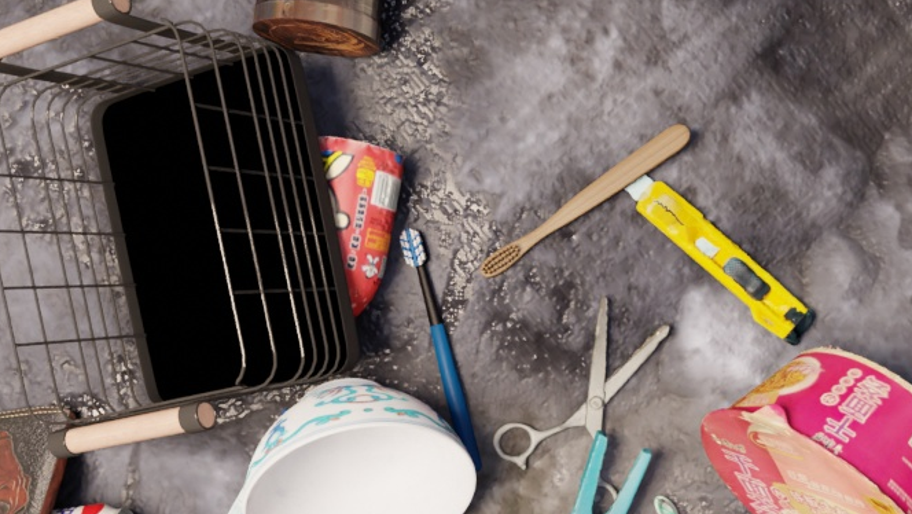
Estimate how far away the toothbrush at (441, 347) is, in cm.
84.2
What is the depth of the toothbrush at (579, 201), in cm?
83.5
